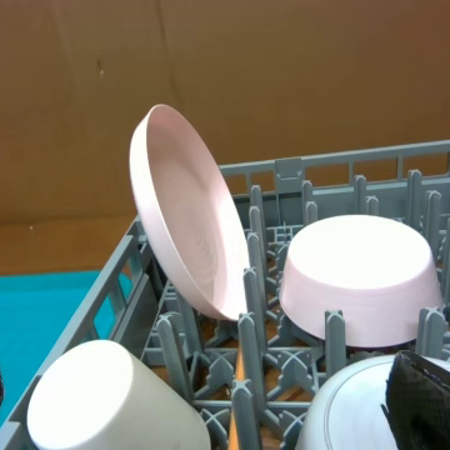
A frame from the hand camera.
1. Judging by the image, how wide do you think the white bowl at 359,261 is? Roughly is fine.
Somewhere near 100 mm.
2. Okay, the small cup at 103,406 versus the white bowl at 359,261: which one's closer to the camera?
The small cup sits closer.
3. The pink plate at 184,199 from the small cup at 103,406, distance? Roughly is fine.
Just about 209 mm.
